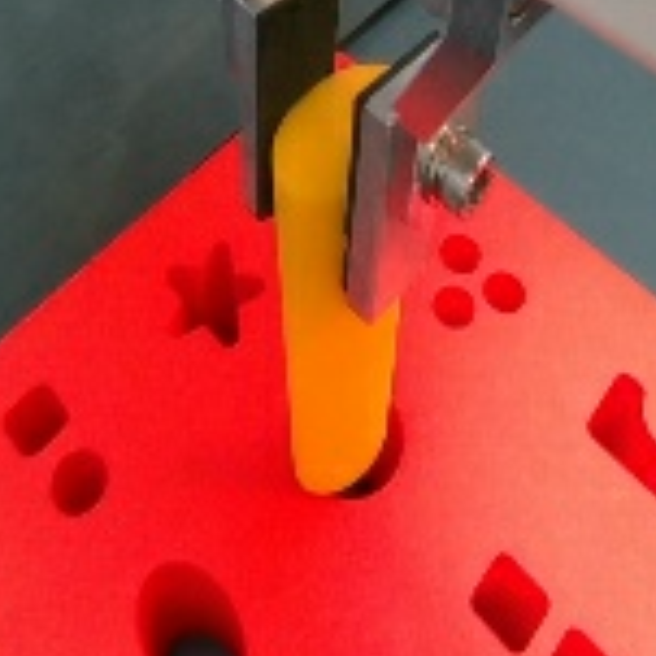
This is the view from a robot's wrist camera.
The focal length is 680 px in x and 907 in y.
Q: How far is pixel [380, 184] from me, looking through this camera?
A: 0.114 m
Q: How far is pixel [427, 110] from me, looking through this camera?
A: 0.106 m
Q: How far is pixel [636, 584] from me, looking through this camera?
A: 0.206 m
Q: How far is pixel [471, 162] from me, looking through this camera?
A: 0.106 m
